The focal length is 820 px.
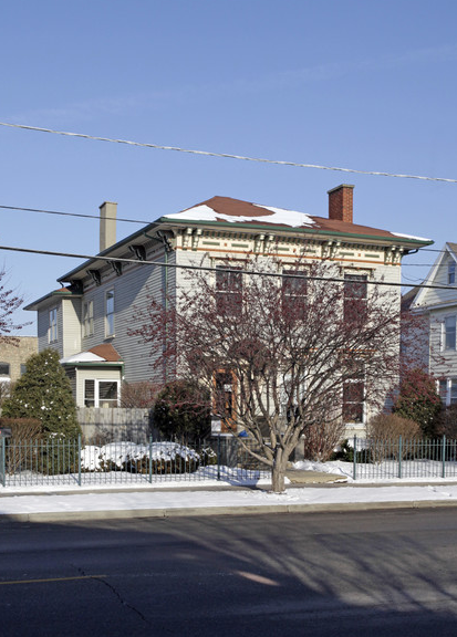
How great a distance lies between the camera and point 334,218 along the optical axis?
117ft

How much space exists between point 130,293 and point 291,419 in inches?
566

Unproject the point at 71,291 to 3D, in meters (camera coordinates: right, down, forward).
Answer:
(-7.50, -1.29, 39.08)

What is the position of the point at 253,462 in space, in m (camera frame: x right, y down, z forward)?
(0.79, 4.49, 25.66)

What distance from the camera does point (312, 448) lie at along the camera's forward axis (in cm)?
2820

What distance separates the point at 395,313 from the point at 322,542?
835cm

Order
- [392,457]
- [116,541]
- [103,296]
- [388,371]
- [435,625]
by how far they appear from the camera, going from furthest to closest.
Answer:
[103,296] > [392,457] > [388,371] > [116,541] > [435,625]

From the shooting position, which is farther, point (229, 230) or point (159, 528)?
point (229, 230)

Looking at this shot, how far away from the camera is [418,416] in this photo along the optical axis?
1185 inches

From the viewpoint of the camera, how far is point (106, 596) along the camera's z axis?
9306mm

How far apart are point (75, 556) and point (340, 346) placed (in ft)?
31.2

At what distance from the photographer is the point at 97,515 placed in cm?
1657

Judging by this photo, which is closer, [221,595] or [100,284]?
[221,595]

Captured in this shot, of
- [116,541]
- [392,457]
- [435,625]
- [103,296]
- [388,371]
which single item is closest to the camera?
[435,625]

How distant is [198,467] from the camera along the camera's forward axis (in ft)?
78.4

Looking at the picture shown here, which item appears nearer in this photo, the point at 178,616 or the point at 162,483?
the point at 178,616

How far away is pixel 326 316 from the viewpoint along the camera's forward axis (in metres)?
19.4

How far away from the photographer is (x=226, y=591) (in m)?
9.55

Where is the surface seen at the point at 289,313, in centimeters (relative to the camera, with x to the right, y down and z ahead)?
(142, -12, 1912)

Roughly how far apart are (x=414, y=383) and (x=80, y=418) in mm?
10684

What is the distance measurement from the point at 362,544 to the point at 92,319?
26205 millimetres

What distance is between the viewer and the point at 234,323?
19.2 m

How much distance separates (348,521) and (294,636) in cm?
863
